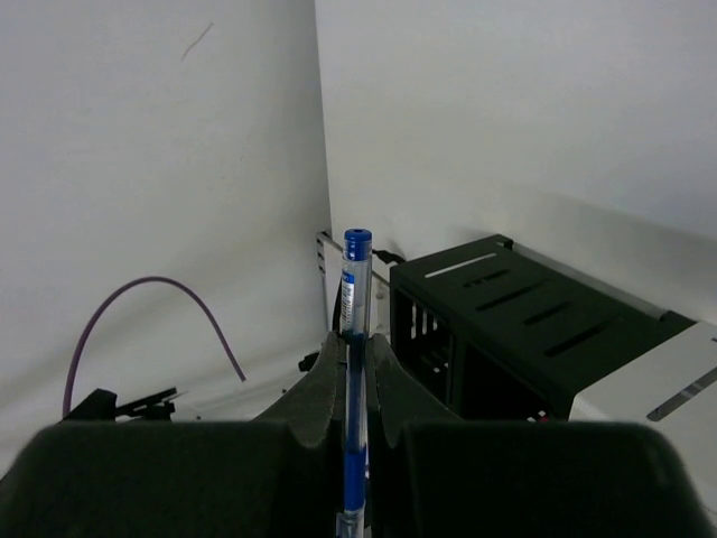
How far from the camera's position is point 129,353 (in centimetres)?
80.5

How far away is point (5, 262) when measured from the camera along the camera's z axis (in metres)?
0.654

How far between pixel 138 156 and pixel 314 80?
12.36 inches

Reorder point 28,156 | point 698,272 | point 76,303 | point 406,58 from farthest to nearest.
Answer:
point 76,303, point 28,156, point 406,58, point 698,272

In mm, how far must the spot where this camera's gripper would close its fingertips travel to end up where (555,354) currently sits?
174

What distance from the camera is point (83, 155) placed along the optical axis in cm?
64.3

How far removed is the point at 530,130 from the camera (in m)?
0.374

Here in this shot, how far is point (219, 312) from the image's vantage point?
2.811 feet

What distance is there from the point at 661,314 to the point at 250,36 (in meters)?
0.671

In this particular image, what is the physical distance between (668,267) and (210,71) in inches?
26.06

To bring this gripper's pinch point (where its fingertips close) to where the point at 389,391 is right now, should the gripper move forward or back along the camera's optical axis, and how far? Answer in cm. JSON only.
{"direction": "back", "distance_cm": 5.8}

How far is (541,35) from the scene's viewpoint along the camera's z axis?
34.1cm

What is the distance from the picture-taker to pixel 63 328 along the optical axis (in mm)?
732

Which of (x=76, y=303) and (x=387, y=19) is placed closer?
(x=387, y=19)

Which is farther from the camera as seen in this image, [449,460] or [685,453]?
[685,453]

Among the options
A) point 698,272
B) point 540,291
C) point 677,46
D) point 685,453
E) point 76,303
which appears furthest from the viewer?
point 76,303

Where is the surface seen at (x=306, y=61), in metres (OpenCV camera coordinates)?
(-0.101, -0.358, 0.736)

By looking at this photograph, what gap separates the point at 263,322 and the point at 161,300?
0.678 ft

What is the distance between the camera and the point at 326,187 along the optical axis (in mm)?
854

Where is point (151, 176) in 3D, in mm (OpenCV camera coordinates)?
(-343, -156, 699)

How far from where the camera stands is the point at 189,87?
0.673 m

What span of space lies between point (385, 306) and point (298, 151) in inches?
13.20

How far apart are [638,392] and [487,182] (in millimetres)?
253

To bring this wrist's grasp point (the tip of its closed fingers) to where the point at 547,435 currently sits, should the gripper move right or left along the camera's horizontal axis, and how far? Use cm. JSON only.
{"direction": "right", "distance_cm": 1.6}

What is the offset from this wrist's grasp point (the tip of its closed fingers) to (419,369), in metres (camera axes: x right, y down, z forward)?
(0.051, 0.066, 0.256)

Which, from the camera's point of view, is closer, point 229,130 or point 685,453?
point 685,453

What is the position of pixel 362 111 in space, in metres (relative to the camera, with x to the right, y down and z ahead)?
(-0.006, -0.224, 0.607)
